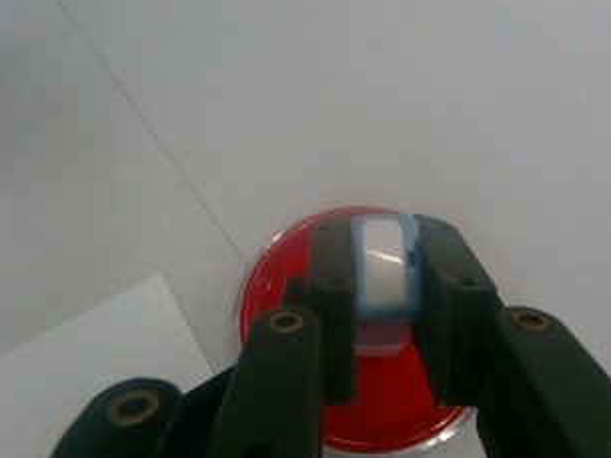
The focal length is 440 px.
### Depth check: is the point at [91, 377] in front of the point at [277, 81] from the camera's point of view? Answer yes or no.
yes

### Is the point at [97, 79] or the point at [473, 339] the nearer one?
the point at [473, 339]

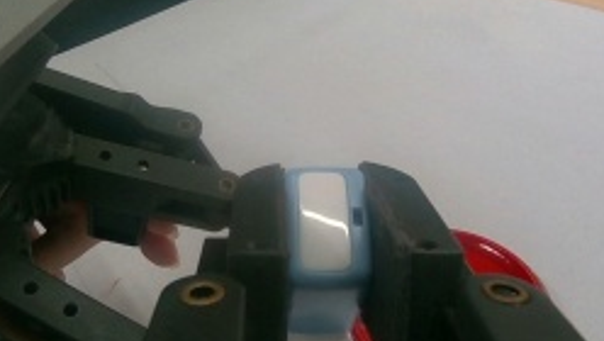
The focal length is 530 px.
### Depth check: is the point at [398, 247] in front of the point at [205, 125] from the camera's point of view? Answer yes or no.
yes

### Is the point at [588, 305] or the point at [432, 339] the nearer one?
the point at [432, 339]

